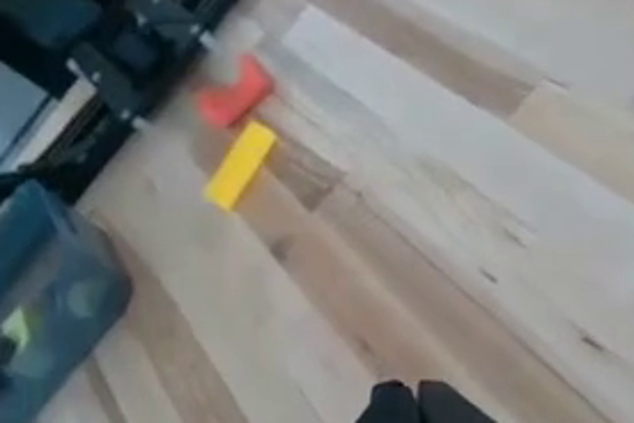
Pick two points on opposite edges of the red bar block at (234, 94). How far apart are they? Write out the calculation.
Real size ~ 6.6 cm
Edge pixels: (208, 118), (263, 69)
Size in pixels = sqrt((263 - 208)**2 + (118 - 69)**2) = 74 px
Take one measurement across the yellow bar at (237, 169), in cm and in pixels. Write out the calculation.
Real size ~ 7.6 cm
Edge pixels: (215, 204), (265, 126)
Size in pixels = sqrt((265 - 215)**2 + (204 - 126)**2) = 93 px
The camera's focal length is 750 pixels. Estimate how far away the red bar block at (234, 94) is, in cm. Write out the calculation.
Distance = focal length * real size / size in pixels = 750 * 6.6 / 74 = 66.9 cm
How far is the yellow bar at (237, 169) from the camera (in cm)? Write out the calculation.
Distance = focal length * real size / size in pixels = 750 * 7.6 / 93 = 61.3 cm
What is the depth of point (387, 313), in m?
0.481
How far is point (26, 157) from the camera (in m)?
0.883
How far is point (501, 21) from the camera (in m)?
0.521
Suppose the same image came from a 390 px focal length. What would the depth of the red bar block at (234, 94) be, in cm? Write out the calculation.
Distance = focal length * real size / size in pixels = 390 * 6.6 / 74 = 34.8 cm
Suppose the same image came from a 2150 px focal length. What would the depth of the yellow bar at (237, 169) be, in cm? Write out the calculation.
Distance = focal length * real size / size in pixels = 2150 * 7.6 / 93 = 175.7 cm
